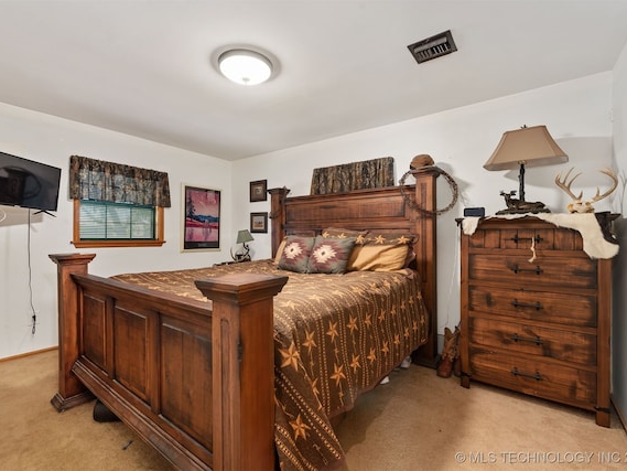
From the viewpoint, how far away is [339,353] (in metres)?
1.54

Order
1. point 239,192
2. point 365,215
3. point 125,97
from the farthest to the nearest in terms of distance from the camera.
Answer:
point 239,192 > point 365,215 > point 125,97

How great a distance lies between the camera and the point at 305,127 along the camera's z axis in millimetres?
3428

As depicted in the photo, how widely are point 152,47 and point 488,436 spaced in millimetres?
3071

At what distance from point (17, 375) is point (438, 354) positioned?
3.61 meters

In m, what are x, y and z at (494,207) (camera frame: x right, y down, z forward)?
(1.56, -0.24, 2.77)

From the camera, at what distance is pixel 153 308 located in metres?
1.44

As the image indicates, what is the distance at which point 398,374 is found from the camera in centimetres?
261

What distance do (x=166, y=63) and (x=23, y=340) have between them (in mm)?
2929

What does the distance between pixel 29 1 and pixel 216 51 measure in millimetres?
947

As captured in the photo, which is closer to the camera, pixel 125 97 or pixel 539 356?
pixel 539 356

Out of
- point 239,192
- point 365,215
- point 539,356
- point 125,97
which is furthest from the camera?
point 239,192

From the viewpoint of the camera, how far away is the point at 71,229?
3.22 m

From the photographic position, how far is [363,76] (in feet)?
7.78

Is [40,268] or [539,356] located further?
[40,268]

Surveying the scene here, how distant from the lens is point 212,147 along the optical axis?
4.12m

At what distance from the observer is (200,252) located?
4.41m

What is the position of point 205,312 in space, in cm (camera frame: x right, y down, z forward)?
(-40, 28, 114)

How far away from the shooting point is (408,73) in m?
2.33

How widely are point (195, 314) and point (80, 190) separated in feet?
9.68

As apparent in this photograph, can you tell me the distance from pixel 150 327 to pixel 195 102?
2.08m

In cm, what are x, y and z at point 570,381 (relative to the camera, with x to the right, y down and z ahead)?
(162, 92, 203)
